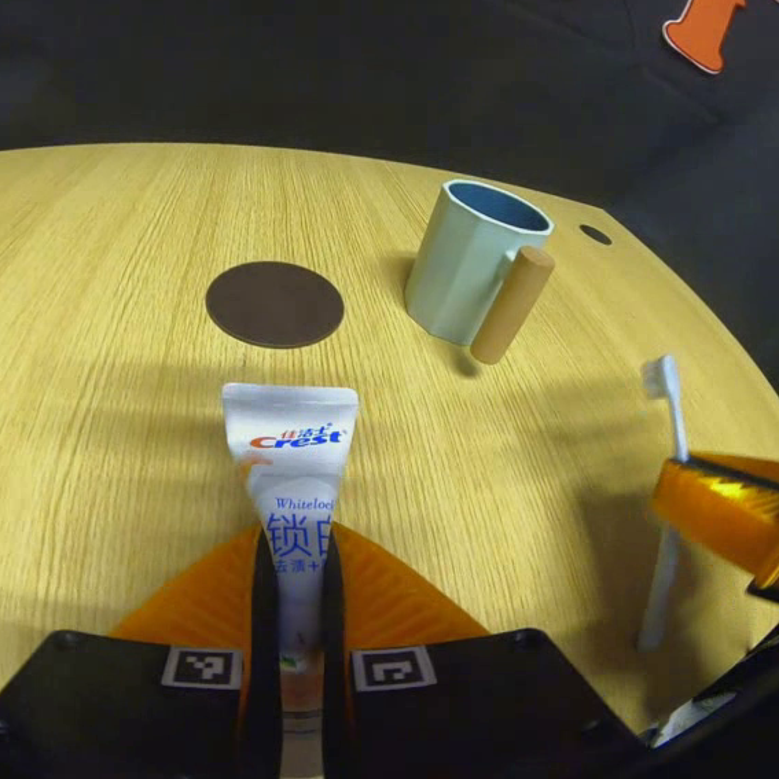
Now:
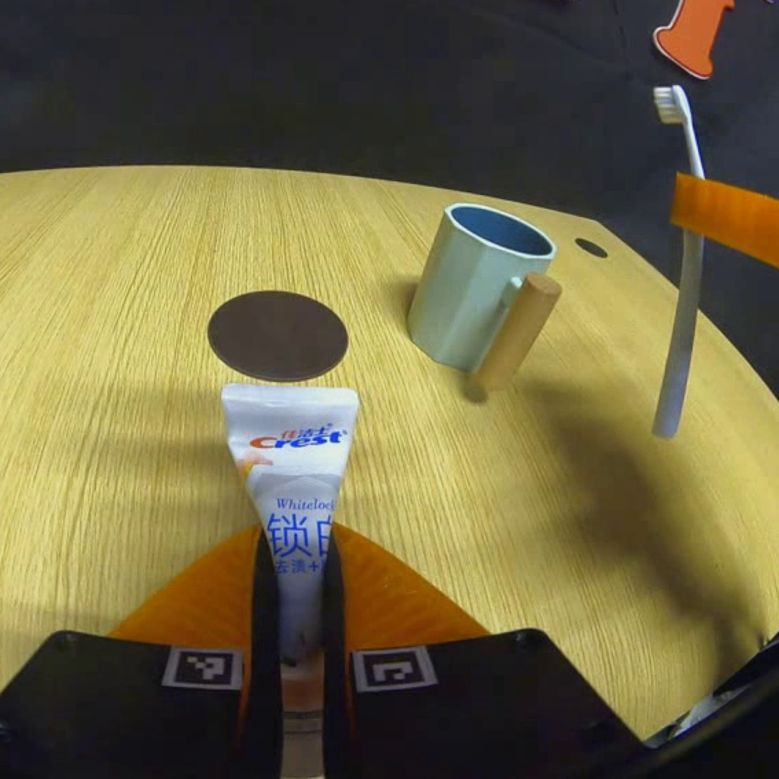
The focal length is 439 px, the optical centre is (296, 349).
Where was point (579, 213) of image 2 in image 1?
[583, 200]
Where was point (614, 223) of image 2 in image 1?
[619, 211]
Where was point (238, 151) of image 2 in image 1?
[243, 129]
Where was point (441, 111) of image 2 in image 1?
[446, 95]
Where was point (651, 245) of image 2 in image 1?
[655, 234]
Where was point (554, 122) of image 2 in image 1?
[559, 110]
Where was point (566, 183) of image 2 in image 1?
[569, 170]
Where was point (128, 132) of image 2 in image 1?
[134, 109]
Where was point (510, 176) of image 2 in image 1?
[513, 161]
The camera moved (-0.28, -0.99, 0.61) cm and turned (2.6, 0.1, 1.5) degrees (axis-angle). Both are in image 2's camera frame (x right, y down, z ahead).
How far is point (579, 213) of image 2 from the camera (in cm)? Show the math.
Same point in image 1: (583, 200)
Lens distortion: too large to triangulate
Depth ≈ 62.9 cm
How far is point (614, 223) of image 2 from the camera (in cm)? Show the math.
Same point in image 1: (619, 211)
Lens distortion: too large to triangulate
Depth ≈ 63.3 cm
